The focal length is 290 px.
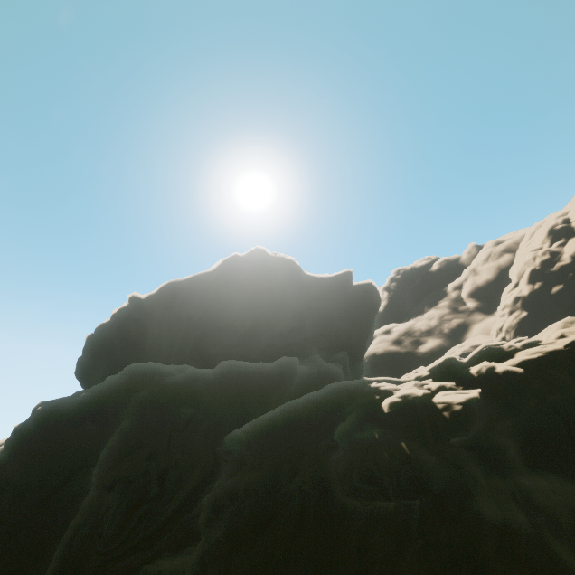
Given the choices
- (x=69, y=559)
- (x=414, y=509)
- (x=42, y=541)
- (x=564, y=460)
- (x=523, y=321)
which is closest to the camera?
(x=414, y=509)

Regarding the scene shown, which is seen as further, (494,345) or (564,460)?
(494,345)

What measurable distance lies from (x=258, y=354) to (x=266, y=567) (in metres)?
26.3

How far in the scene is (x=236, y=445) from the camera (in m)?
16.9

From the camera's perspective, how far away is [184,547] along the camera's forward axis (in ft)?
54.1

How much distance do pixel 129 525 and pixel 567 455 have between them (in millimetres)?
21439

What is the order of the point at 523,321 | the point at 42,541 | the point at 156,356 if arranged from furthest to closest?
the point at 523,321 → the point at 156,356 → the point at 42,541

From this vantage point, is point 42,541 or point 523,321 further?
point 523,321

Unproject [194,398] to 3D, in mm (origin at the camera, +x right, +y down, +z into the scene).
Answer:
(-6087, 7294, 18956)

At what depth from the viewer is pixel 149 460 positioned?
638 inches

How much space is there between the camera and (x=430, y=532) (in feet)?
34.2

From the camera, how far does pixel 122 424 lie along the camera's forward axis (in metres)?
16.8

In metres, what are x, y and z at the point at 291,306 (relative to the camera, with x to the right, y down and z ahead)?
(0.57, 3.00, 43.29)

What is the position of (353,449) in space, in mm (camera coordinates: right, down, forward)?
(2885, 7195, 12792)

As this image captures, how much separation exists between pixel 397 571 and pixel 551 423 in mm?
10470

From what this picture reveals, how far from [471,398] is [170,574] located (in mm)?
16605

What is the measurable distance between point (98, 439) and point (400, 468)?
17.5 metres

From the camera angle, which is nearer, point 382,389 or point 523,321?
point 382,389

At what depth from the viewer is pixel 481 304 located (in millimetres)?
73297

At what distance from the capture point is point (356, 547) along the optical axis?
11.7 meters

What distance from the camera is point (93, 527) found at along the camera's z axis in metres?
14.6

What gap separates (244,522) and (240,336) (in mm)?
25121

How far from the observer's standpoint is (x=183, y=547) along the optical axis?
1654cm
